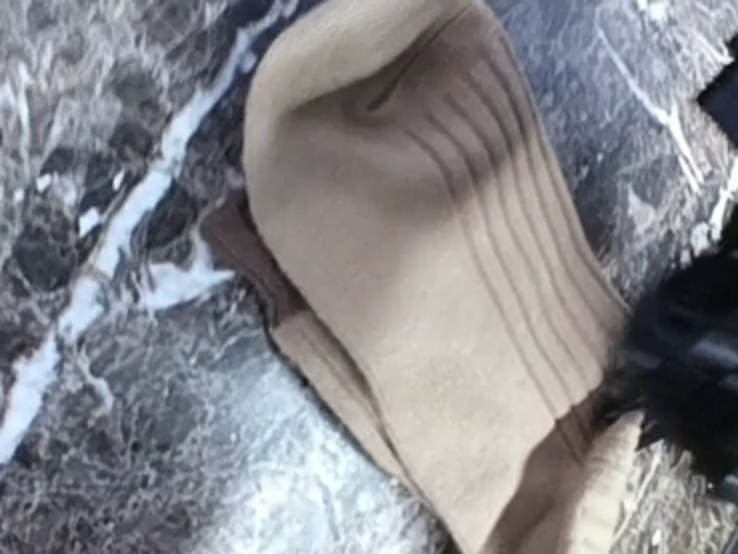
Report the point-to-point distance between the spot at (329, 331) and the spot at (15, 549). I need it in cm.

8.1

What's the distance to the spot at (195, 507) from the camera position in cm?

13.4

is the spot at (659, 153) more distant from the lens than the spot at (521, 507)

yes

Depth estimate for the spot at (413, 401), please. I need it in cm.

15.6

